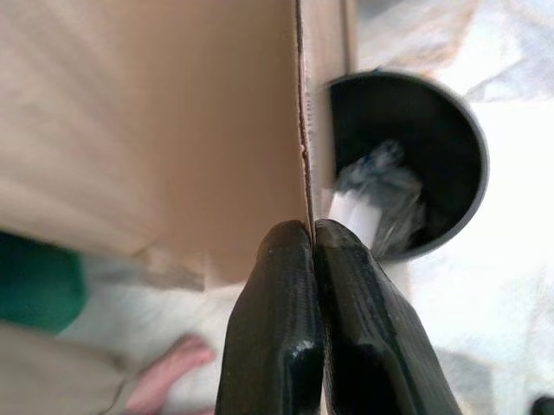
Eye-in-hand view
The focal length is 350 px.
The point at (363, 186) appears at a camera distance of 67.0 centimetres.
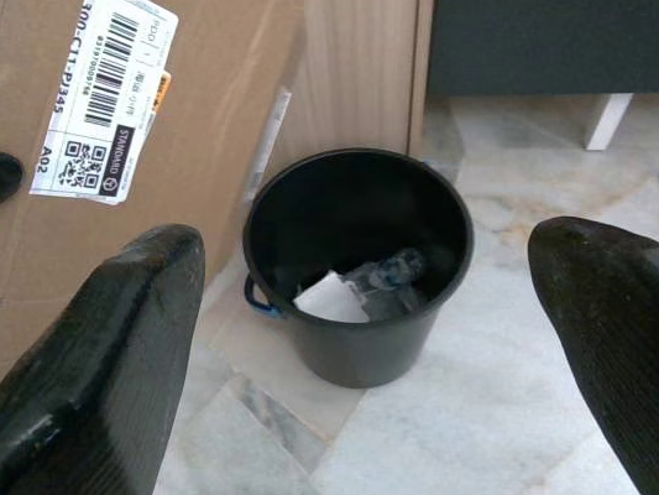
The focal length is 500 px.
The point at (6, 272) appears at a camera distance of 21.9 centimetres.
